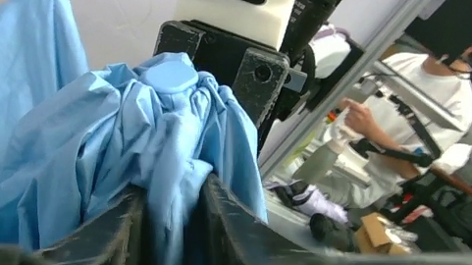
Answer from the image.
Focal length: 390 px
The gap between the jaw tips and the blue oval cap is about 4.1 cm.
